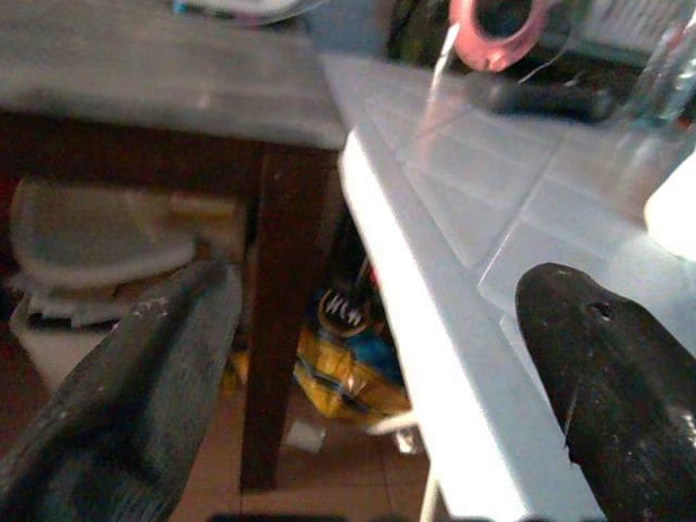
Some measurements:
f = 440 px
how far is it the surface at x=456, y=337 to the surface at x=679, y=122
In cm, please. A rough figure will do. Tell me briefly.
It comes to 65 centimeters.
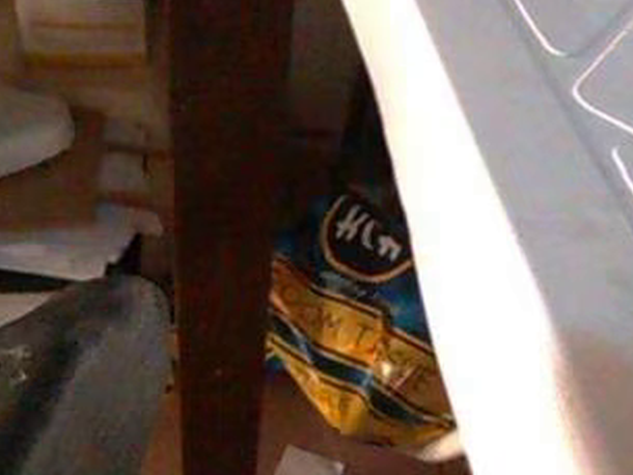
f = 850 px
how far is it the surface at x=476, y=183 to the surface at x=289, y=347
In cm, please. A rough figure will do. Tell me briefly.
It comes to 69 centimeters.
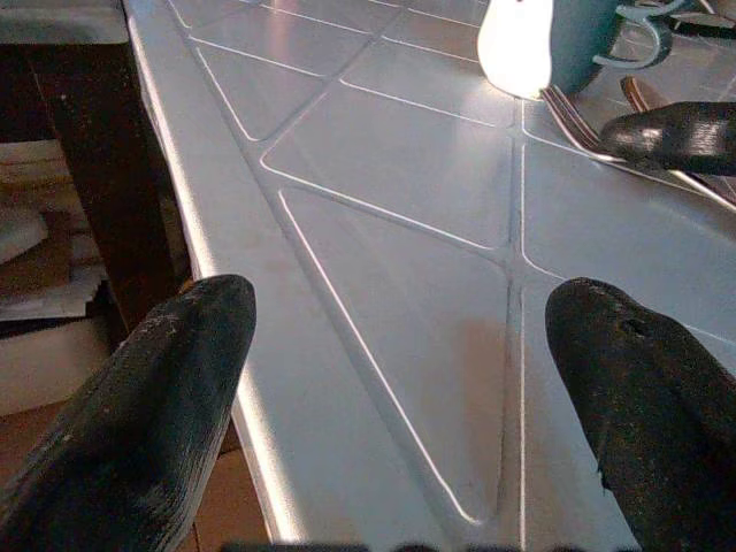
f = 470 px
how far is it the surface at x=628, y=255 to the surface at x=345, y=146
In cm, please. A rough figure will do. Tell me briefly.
It comes to 12 centimeters.
